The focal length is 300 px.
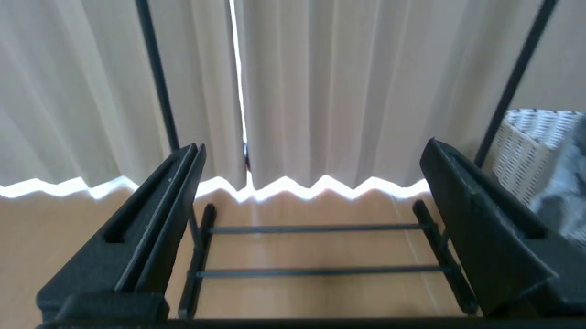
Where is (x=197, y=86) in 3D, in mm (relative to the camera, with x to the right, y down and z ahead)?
(-268, -237, 906)

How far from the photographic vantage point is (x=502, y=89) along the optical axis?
34.37 inches

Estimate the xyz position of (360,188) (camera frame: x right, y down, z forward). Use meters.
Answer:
(0.280, 0.092, 1.125)

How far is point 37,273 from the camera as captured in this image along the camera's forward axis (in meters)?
0.85

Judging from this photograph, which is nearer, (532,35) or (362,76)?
(532,35)

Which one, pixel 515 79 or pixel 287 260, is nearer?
pixel 515 79

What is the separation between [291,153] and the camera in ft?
3.44

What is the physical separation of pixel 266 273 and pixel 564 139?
2.437 ft

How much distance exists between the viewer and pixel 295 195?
1105 mm

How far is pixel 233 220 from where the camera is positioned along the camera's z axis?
101.1cm

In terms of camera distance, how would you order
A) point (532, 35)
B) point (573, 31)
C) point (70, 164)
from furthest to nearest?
1. point (70, 164)
2. point (573, 31)
3. point (532, 35)

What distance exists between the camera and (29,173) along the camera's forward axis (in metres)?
1.10

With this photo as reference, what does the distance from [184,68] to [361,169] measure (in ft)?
2.19

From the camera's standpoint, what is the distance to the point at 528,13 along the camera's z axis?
759mm

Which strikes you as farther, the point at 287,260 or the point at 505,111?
the point at 287,260

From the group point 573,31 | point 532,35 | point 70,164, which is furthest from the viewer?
point 70,164

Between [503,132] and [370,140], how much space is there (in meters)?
0.38

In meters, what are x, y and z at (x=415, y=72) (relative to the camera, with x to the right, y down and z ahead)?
(0.379, -0.270, 0.868)

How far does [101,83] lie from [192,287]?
67.7 centimetres

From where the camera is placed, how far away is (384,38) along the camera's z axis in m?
0.81

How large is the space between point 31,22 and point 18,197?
0.64 meters

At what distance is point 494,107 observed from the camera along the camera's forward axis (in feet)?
2.98

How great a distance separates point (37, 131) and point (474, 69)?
1408mm
